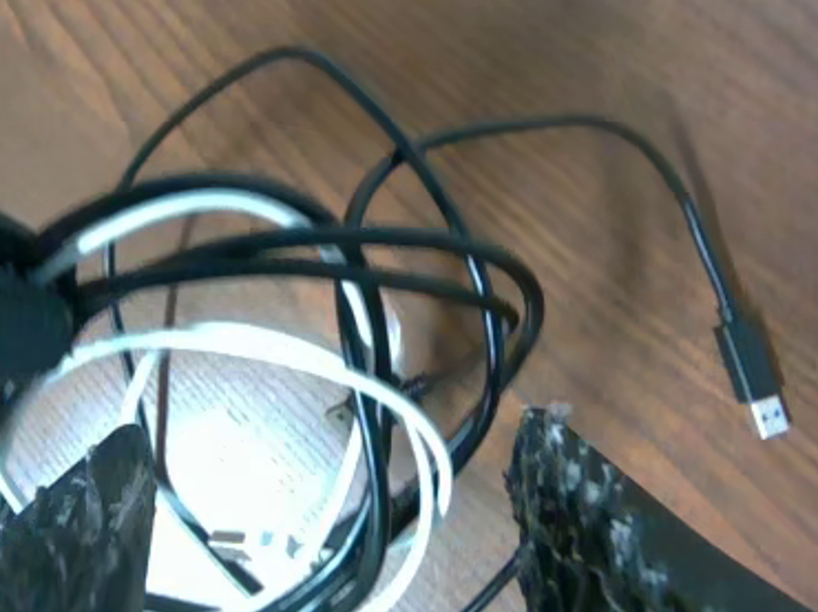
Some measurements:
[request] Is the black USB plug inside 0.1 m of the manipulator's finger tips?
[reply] nope
